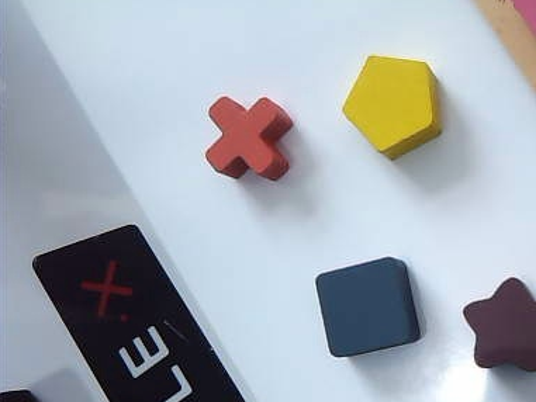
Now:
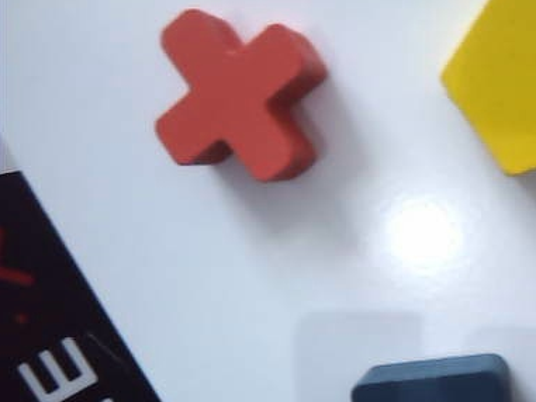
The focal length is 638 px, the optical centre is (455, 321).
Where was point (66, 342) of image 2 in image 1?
[151, 329]
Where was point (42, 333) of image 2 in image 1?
[136, 325]
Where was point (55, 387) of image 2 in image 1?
[141, 361]
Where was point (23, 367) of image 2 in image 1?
[122, 350]
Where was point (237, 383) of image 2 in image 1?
[250, 303]
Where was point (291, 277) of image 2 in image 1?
[279, 234]
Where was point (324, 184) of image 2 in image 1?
[294, 180]
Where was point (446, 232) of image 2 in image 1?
[359, 196]
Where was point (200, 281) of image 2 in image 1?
[230, 245]
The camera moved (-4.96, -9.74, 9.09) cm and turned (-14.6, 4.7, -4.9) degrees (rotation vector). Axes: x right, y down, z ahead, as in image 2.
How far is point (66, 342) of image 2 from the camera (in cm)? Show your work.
Same point in image 1: (151, 329)
Lens distortion: small
Without the rotation = (151, 329) rotated by (14.6, -4.7, 4.9) degrees = (79, 129)
Disparity in y = 129 - 342 = -213 px
Pixels from centre = 129 - 321 = -192 px
Depth = (focal length * move down - pixels from centre * move ahead) / disparity = (638 * (-9.74) - (-192) * 9.09) / (-213) = (-6214.12 - (-1745.28)) / (-213) = -4468.84 / (-213) = 21.0 cm
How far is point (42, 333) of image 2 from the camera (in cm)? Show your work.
Same point in image 1: (136, 325)
Lens distortion: small
Without the rotation = (136, 325) rotated by (14.6, -4.7, 4.9) degrees = (62, 123)
Disparity in y = 123 - 333 = -210 px
Pixels from centre = 123 - 321 = -198 px
Depth = (focal length * move down - pixels from centre * move ahead) / disparity = (638 * (-9.74) - (-198) * 9.09) / (-210) = (-6214.12 - (-1799.82)) / (-210) = -4414.3 / (-210) = 21.0 cm
